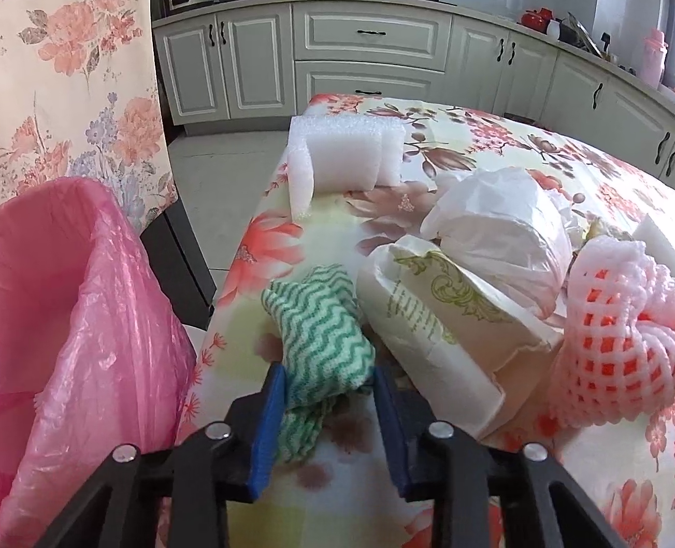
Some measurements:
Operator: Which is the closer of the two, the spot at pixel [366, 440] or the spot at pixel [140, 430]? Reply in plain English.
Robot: The nearer to the camera, of the spot at pixel [366, 440] and the spot at pixel [140, 430], is the spot at pixel [140, 430].
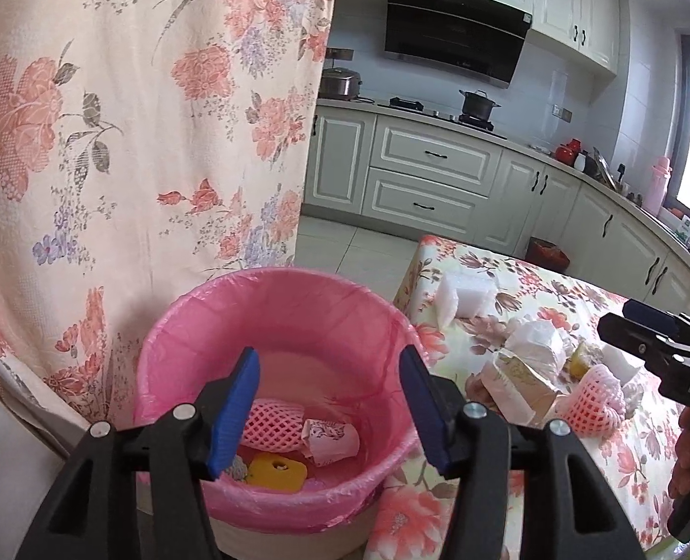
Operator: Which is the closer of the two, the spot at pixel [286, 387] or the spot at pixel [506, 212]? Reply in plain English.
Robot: The nearer to the camera, of the spot at pixel [286, 387] and the spot at pixel [506, 212], is the spot at pixel [286, 387].
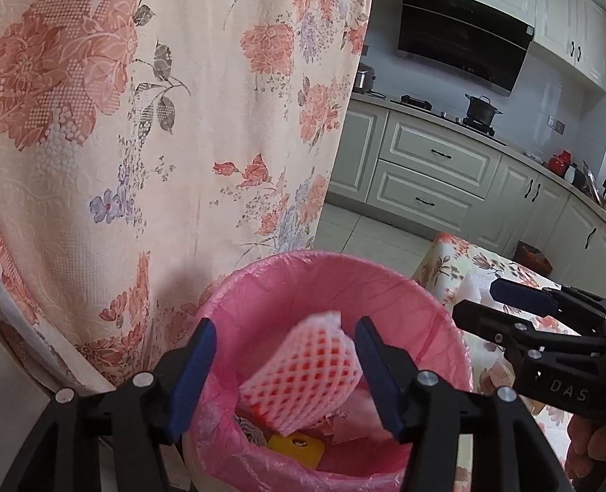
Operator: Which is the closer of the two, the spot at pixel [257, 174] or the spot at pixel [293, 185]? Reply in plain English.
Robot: The nearer to the camera, of the spot at pixel [257, 174] and the spot at pixel [293, 185], is the spot at pixel [257, 174].
